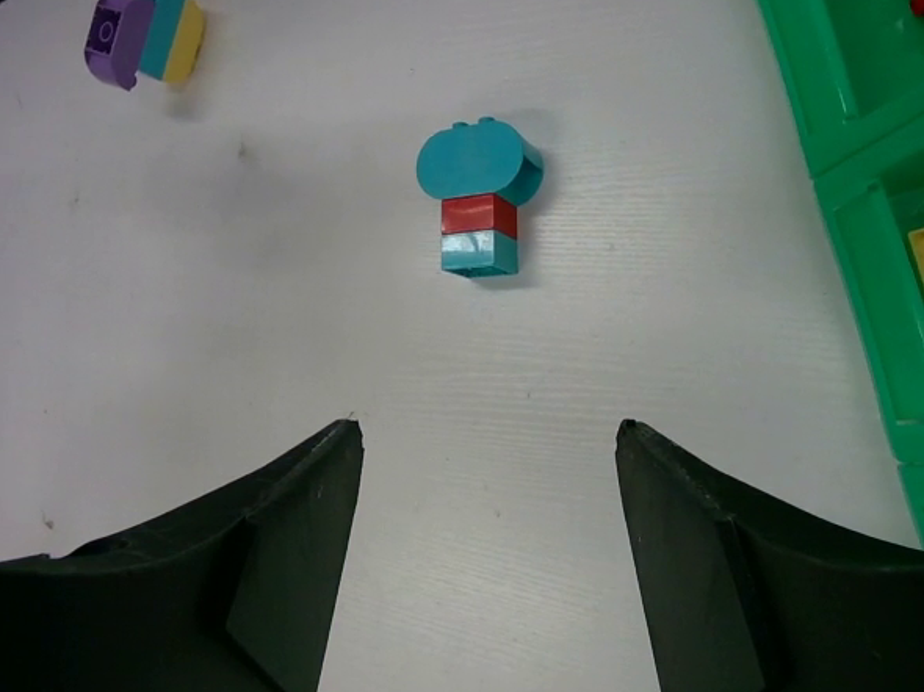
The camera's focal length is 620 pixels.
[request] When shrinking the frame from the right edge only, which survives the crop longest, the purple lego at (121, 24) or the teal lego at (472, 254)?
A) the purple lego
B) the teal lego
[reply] A) the purple lego
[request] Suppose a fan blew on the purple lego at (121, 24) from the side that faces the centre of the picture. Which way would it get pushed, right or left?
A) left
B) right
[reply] A) left
